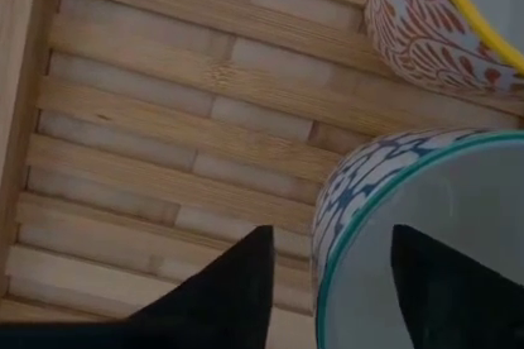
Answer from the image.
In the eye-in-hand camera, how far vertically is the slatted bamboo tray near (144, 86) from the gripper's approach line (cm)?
Up by 2.9 cm
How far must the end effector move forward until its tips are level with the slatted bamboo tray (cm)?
~9.2 cm
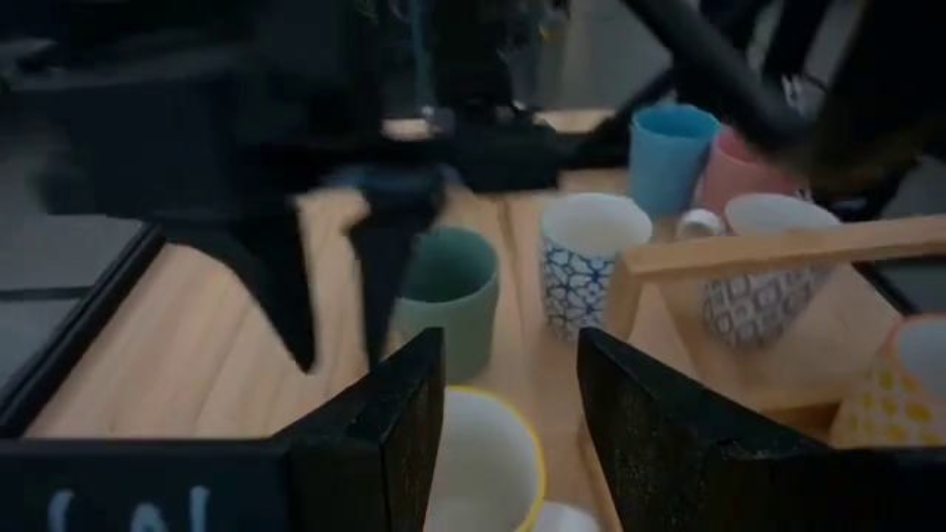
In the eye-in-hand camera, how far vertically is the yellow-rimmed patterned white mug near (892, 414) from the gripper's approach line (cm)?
Down by 10.5 cm
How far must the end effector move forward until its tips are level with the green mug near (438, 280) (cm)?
~27.6 cm
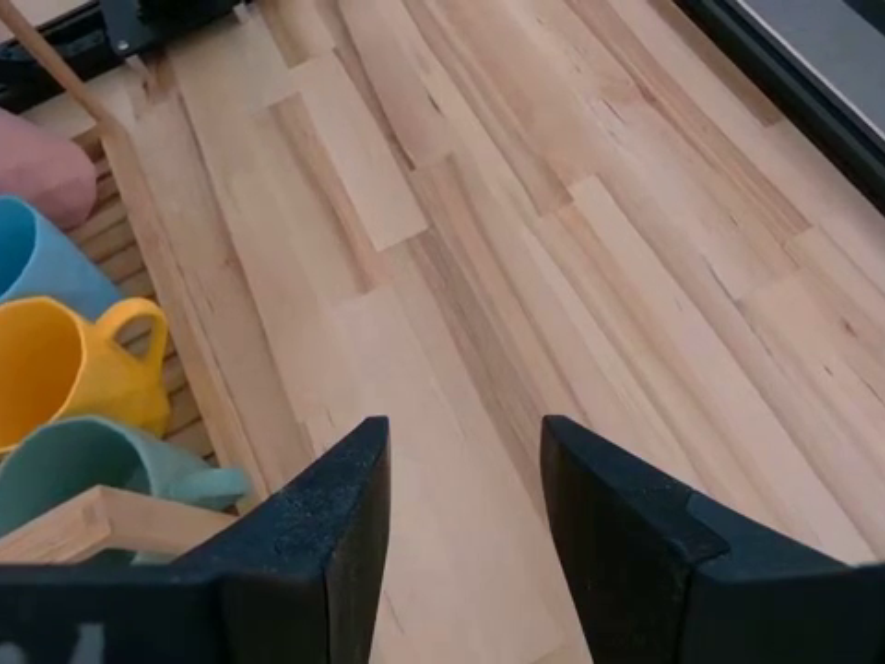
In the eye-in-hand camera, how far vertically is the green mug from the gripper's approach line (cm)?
Down by 11.1 cm
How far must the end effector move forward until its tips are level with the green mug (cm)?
~17.5 cm
